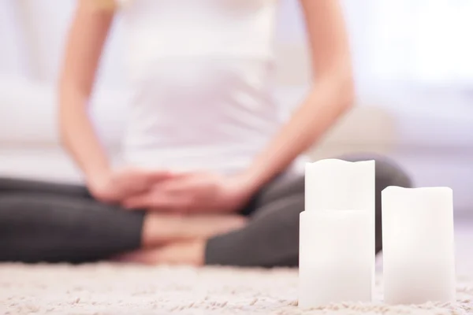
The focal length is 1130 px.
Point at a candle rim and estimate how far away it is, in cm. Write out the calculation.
Pixel: (418, 189)
Edges: (382, 190), (452, 189)
Apparent size = sqrt((452 - 382)**2 + (190 - 189)**2) = 70 px
Physical size ~ 7.5 cm
Distance = focal length * physical size / apparent size = 1130 * 7.5 / 70 = 121.1 cm
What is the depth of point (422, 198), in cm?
122.3
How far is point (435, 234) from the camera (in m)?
1.227
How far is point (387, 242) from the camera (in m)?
1.247
